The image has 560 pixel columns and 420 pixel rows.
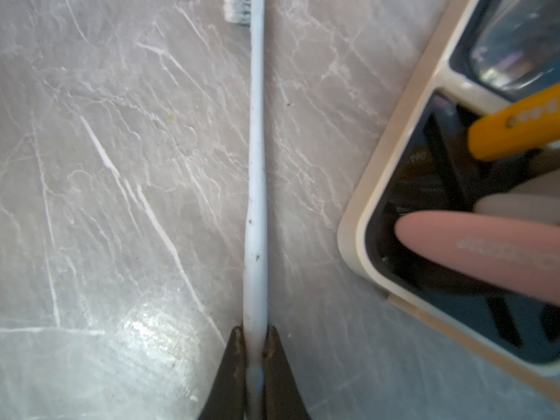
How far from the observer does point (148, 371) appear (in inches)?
3.73

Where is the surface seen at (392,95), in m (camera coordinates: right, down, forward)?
(0.048, -0.047, 0.108)

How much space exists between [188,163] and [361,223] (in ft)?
0.243

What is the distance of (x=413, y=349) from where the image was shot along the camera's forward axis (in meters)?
0.103

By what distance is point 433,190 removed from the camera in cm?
9.4

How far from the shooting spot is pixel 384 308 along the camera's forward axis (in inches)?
4.06

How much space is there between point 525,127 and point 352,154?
0.162 ft

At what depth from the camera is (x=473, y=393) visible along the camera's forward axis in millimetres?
104

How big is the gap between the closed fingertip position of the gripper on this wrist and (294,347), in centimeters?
1.7

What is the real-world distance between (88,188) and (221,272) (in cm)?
6.9

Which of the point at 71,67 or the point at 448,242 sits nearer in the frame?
the point at 448,242

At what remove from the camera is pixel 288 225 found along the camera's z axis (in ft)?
0.332

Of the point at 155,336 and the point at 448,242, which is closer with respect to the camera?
the point at 448,242

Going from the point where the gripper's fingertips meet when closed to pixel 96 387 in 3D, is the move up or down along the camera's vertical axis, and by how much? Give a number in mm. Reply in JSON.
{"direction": "down", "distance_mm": 21}

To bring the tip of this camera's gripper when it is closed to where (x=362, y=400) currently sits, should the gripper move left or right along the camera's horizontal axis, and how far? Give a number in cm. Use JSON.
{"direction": "right", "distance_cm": 4.3}

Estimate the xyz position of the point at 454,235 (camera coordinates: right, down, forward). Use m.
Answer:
(0.047, 0.006, 0.071)

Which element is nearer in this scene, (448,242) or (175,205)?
(448,242)

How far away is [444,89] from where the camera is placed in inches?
3.57

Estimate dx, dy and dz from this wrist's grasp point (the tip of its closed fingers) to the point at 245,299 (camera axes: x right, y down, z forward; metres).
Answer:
(-0.004, -0.015, -0.002)

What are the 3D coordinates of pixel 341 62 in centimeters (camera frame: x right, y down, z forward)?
(2.7, -6.2, 10.8)

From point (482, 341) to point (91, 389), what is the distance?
0.150m

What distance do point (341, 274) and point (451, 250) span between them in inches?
1.60

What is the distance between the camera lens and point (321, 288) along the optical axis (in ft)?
0.332

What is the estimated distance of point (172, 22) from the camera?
103 millimetres

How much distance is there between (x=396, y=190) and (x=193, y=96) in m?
0.092
